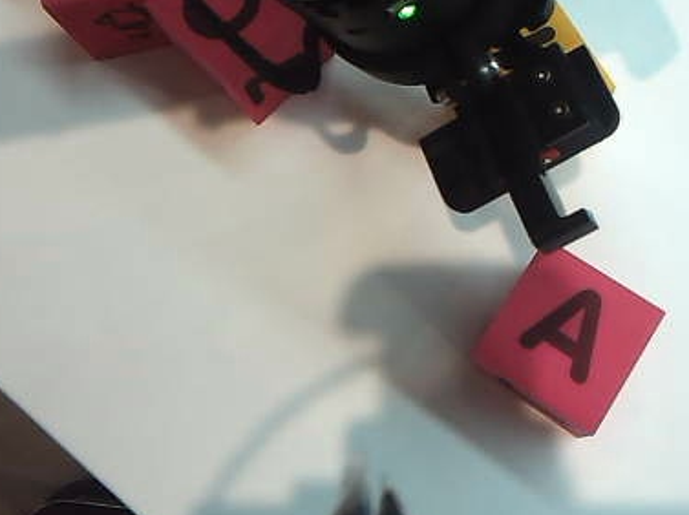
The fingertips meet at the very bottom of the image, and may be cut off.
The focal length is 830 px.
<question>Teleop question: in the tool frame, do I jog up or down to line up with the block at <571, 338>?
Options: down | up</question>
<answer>down</answer>
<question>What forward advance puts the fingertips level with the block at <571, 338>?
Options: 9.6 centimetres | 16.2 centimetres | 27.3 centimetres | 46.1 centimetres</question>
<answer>16.2 centimetres</answer>
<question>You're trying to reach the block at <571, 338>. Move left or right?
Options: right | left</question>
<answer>right</answer>
